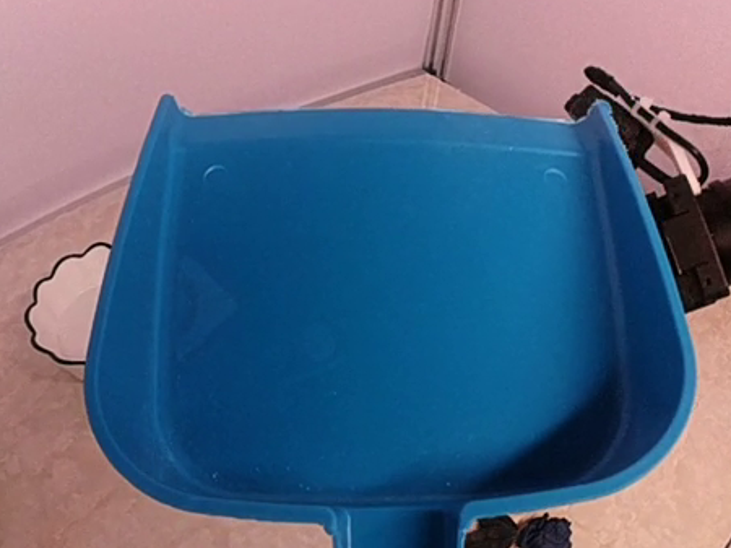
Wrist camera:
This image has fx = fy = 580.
depth at the white scalloped dish at (69, 303) (m) = 0.490
estimated depth of the spot at (543, 363) (m) = 0.116
more remote of the blue plastic dustpan at (389, 316) and the spot at (103, 524) = spot at (103, 524)
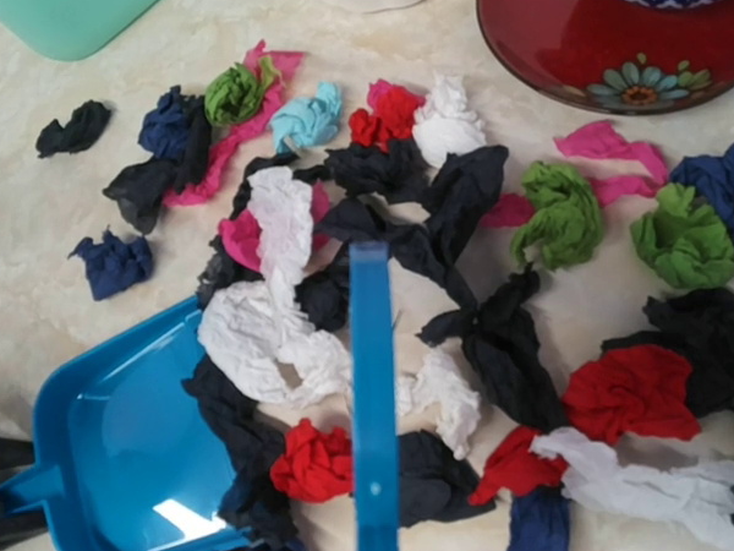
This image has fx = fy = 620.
depth at the blue brush at (373, 398) (m) = 0.106
estimated depth of the spot at (606, 246) (m) = 0.276
more remote of the red plate at (569, 55) and the spot at (143, 41) = spot at (143, 41)
